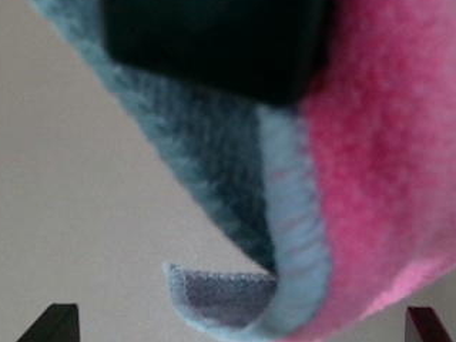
What's the offset between my fingertips and the towel at [362, 190], per axis of my own frame?
Answer:
For the jaws to reach the towel at [362, 190], they need to travel 3.0 cm to the right, 4.5 cm up and 2.7 cm back.
